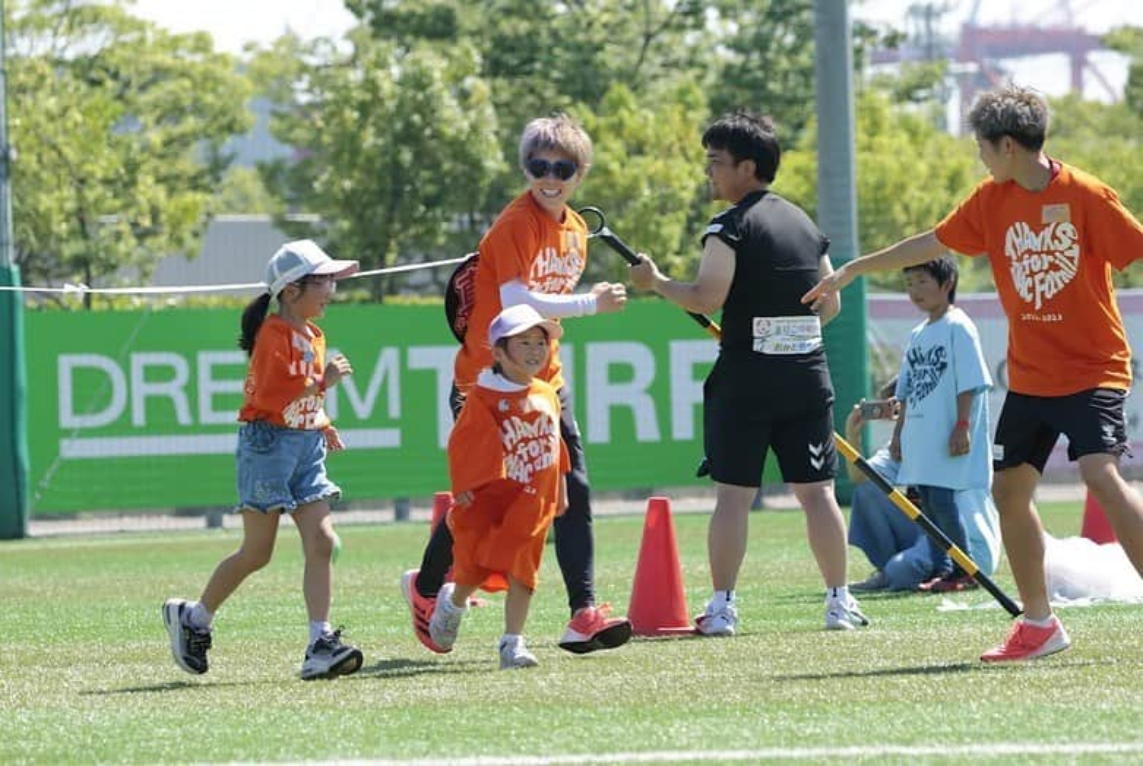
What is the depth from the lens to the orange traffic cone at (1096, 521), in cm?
2614.1
